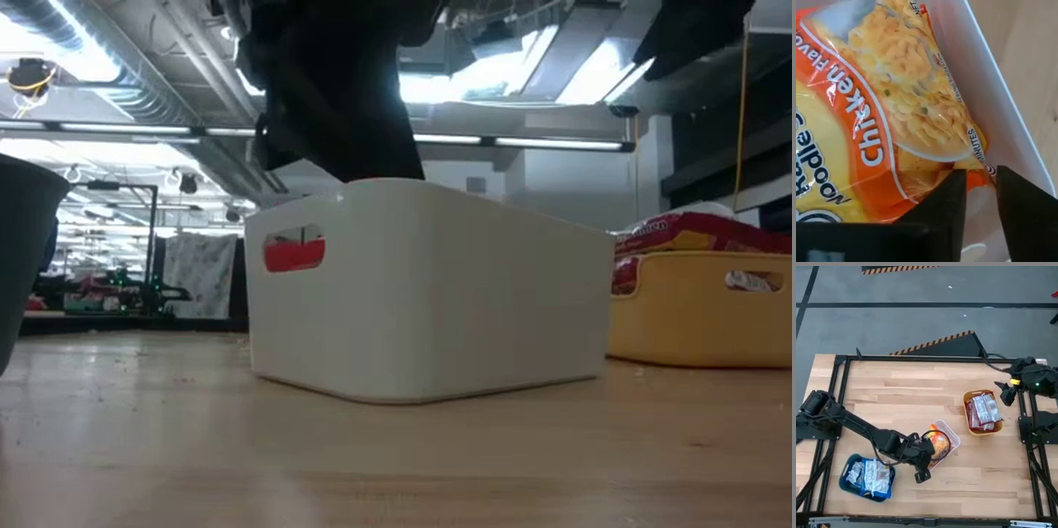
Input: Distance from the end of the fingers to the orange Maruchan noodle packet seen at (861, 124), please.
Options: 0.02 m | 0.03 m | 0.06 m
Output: 0.06 m
